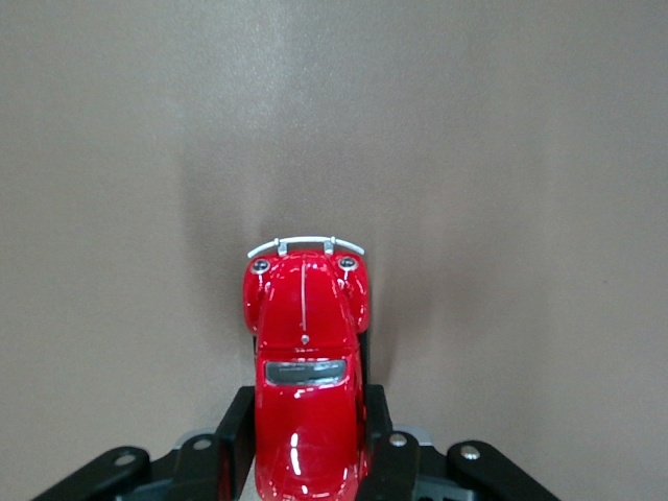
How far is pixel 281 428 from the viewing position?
12.8cm

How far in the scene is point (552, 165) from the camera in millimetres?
158

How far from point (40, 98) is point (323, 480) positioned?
17.1cm

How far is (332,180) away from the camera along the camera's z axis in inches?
6.18

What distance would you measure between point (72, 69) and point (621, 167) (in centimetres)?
21.5

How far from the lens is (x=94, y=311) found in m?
0.16

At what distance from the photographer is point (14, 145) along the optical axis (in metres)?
0.15

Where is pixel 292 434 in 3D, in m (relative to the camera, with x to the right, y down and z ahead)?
(-0.014, 0.057, 0.128)

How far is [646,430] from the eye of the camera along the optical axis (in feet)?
0.56

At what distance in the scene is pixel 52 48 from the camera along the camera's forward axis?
14.9 cm

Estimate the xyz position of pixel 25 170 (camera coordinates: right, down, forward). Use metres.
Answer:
(-0.120, -0.033, 0.154)

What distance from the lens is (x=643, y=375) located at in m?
0.17

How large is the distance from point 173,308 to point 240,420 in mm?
55

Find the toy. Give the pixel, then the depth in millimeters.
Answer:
(306, 344), 131 millimeters

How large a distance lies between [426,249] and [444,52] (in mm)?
75
